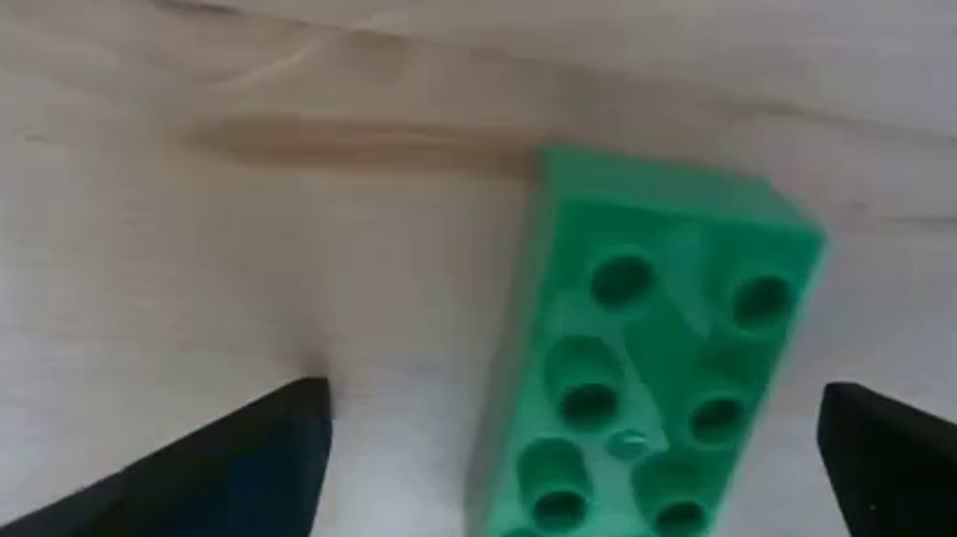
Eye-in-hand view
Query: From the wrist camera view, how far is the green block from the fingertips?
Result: 0.8 in
